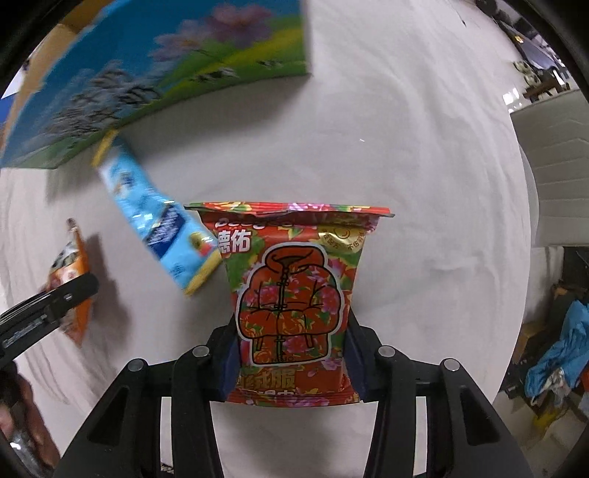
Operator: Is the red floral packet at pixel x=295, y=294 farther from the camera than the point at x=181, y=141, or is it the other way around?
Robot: point at x=181, y=141
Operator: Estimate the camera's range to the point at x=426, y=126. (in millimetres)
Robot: 117
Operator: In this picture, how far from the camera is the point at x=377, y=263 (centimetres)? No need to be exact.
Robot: 12
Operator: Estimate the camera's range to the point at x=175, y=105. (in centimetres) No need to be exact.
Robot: 13
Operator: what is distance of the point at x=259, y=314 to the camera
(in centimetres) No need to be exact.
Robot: 8
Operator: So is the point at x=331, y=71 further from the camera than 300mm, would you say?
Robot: no
